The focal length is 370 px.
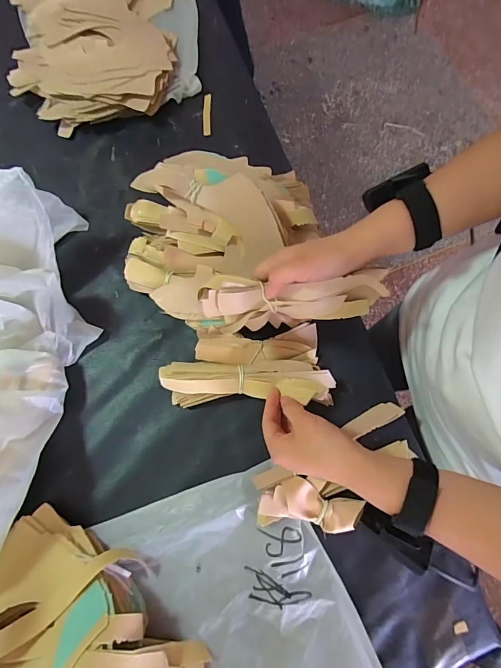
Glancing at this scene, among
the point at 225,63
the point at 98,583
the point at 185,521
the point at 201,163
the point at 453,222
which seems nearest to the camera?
the point at 453,222

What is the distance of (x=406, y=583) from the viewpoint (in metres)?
0.404

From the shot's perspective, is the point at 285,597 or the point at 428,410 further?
the point at 428,410

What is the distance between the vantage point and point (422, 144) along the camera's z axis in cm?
137.4

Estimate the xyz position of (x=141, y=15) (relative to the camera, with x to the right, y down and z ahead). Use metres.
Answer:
(-0.176, -0.525, 0.610)

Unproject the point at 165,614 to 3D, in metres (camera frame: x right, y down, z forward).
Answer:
(-0.087, 0.296, 0.412)

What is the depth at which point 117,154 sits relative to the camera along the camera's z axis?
562mm

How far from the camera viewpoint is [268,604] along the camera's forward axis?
0.404 m

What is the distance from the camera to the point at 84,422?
0.467m

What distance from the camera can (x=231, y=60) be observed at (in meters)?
0.600

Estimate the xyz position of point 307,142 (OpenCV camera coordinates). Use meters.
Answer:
(0.226, -0.749, 1.416)

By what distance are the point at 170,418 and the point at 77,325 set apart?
0.170 m

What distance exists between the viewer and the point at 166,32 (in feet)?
1.970

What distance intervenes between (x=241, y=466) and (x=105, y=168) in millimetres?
465

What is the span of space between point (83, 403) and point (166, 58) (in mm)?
519

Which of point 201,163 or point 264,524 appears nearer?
point 264,524

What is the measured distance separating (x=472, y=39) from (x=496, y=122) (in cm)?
38.4

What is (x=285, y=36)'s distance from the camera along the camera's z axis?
1.552 meters

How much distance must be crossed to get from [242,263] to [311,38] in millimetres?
1624

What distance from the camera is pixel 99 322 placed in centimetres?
49.2

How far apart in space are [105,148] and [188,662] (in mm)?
647

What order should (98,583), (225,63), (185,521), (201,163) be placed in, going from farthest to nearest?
(225,63) > (201,163) > (185,521) > (98,583)

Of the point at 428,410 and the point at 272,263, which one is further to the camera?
the point at 428,410
